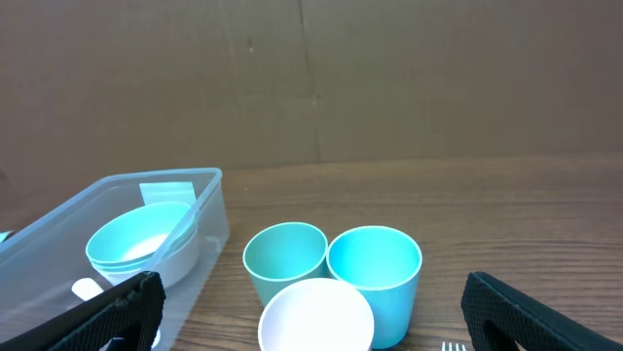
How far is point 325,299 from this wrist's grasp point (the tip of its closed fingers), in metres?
0.147

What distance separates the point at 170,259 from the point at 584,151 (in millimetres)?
663

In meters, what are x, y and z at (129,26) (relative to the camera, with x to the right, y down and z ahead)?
(-0.327, -0.269, 0.572)

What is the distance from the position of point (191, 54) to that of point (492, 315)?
619mm

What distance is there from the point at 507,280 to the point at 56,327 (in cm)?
37.1

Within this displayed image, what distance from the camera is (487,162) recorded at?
1.822 ft

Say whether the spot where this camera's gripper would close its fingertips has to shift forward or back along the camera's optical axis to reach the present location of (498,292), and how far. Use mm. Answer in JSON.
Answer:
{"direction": "back", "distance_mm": 17}

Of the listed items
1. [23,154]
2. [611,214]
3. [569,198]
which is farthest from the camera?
[23,154]

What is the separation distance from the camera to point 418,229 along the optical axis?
0.414 meters

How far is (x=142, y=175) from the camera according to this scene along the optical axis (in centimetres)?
43.8

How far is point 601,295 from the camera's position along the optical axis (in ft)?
0.954

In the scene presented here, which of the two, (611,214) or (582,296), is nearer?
(582,296)

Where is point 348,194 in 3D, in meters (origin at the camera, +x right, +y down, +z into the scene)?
(0.066, 0.033, 0.519)

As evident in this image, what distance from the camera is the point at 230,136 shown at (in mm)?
644

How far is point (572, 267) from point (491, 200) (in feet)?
0.459

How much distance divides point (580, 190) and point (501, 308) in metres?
0.499

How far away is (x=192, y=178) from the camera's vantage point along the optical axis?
42.9 cm

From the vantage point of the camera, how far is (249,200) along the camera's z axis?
1.778 feet

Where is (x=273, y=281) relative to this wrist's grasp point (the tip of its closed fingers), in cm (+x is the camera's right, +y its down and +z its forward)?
(-2.7, 4.8, 15.0)

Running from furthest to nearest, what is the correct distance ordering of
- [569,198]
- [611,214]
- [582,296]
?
[569,198] → [611,214] → [582,296]

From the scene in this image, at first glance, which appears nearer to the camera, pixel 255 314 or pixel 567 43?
pixel 255 314

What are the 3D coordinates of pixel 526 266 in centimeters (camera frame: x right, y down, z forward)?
(23.2, 9.8, 33.3)

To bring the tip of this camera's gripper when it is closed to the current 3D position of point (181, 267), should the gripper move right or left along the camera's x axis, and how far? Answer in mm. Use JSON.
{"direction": "left", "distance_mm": 128}

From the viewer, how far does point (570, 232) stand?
0.369 meters

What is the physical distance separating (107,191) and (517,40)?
2.128ft

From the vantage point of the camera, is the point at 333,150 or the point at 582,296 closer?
the point at 582,296

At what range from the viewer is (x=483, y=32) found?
48.9 centimetres
